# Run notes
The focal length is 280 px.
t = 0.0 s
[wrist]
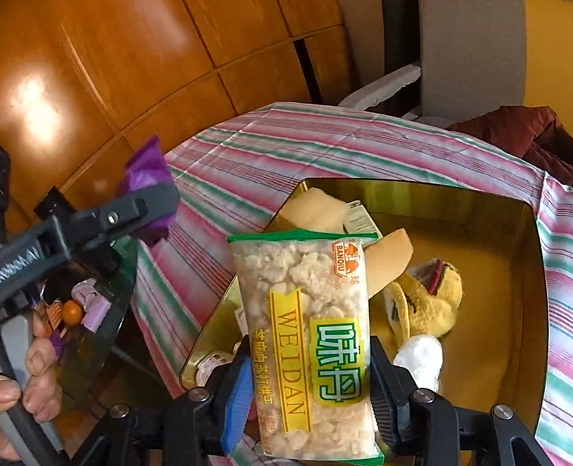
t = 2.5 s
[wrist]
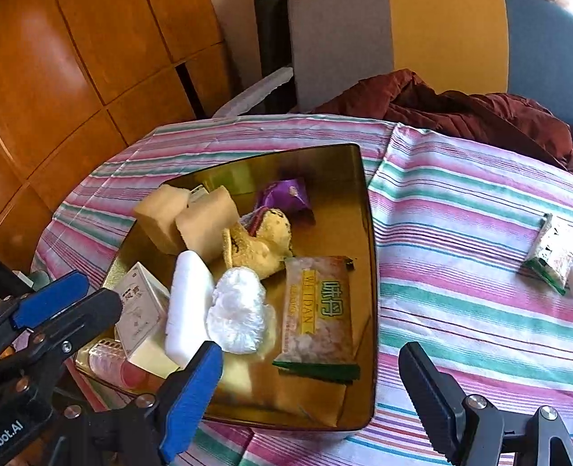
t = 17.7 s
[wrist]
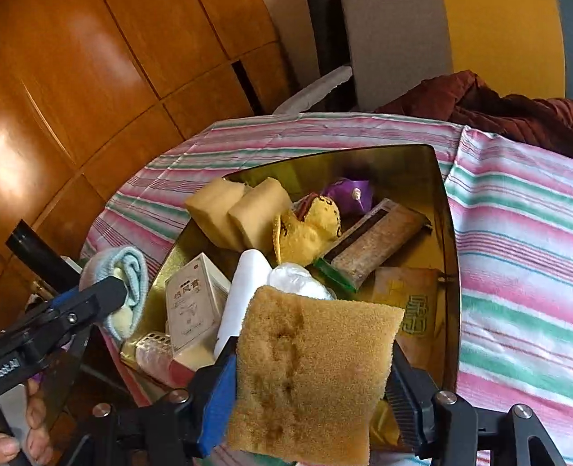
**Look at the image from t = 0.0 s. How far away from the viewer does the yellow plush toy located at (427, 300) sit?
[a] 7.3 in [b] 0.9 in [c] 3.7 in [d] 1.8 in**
[a] 7.3 in

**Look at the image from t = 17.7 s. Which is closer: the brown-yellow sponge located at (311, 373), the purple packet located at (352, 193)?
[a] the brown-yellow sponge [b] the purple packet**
[a] the brown-yellow sponge

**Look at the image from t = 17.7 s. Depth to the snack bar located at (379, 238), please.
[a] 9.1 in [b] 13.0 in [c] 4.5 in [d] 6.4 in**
[a] 9.1 in

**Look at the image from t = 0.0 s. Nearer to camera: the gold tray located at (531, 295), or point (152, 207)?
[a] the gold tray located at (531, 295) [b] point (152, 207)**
[b] point (152, 207)

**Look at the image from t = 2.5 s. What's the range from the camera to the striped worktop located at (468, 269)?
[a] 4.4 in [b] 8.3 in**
[b] 8.3 in

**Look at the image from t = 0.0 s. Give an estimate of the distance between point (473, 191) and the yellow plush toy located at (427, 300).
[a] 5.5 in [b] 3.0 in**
[a] 5.5 in

